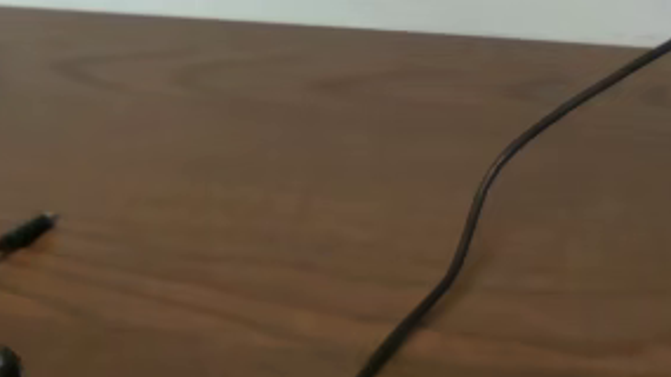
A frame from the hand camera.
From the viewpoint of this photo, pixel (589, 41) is 59.3 cm away.
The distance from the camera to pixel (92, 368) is 33.2 cm.
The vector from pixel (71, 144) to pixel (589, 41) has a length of 39.2 cm.
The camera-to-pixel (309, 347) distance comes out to 33.5 cm.
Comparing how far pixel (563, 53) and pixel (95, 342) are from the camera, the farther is pixel (563, 53).
